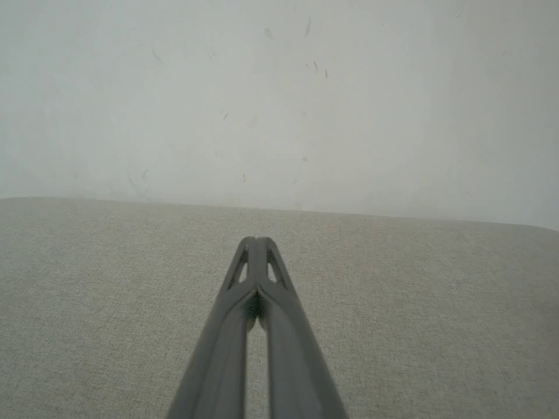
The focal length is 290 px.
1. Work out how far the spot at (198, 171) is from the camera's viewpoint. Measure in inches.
Maybe 24.1 inches.
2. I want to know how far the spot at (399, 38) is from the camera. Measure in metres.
It's roughly 0.470 metres from the lens.
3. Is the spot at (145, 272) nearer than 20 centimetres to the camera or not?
no
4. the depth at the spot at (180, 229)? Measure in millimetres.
That's 401 millimetres.
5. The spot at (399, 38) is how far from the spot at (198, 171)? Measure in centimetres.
Estimated: 42.7 centimetres.
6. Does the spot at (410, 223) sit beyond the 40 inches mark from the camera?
no
